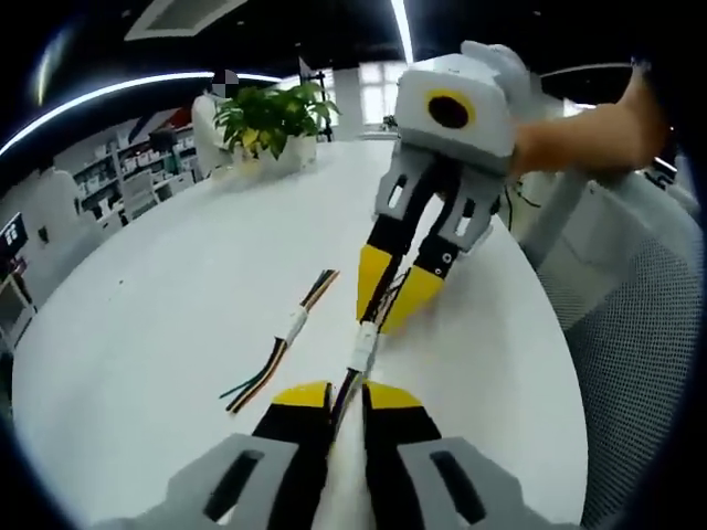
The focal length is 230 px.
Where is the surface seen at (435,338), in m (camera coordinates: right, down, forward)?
(0.064, 0.048, 0.161)

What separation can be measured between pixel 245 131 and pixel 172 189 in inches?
106.18

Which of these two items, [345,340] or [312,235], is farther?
[312,235]

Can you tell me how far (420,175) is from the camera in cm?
14.3

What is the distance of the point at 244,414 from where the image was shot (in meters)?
0.119

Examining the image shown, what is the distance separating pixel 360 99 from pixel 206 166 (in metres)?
5.091

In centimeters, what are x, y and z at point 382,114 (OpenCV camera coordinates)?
(78.7, -386.0, 460.1)

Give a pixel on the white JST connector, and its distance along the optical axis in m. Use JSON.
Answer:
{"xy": [363, 347], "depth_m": 0.136}

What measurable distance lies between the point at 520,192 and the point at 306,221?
3.840 m

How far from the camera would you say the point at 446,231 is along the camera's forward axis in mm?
133

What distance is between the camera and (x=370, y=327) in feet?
0.466

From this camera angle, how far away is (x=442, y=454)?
0.050 meters

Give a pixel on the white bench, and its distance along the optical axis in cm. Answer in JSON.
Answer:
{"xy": [166, 320], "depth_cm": 18.8}

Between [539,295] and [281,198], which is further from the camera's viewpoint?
[281,198]

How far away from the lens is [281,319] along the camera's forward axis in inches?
7.40

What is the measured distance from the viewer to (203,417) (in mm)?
113

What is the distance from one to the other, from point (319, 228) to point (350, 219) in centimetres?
5.1

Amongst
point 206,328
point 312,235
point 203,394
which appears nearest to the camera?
point 203,394

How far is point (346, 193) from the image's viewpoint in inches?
17.63

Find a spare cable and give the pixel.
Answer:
(289, 339)
